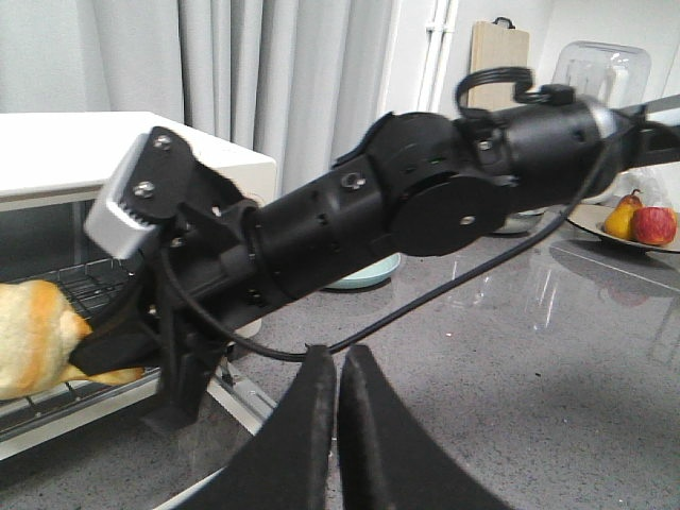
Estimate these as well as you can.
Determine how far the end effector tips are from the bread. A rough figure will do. 10 inches
